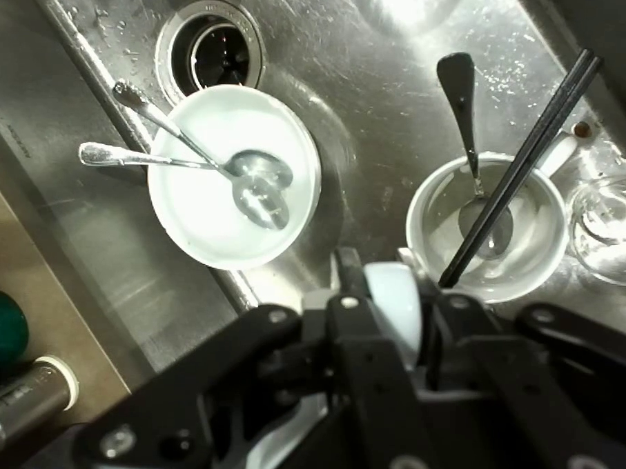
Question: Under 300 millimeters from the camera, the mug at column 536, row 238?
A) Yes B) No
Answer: B) No

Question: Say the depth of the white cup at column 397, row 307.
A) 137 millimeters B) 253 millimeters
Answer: A) 137 millimeters

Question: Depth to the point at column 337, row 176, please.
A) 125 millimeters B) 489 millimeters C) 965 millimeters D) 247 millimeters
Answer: B) 489 millimeters

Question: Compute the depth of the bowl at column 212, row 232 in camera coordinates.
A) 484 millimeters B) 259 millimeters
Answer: A) 484 millimeters

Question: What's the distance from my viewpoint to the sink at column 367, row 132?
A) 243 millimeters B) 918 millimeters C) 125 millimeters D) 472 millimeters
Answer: D) 472 millimeters

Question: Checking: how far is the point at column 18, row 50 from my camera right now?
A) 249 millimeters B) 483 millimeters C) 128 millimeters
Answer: B) 483 millimeters

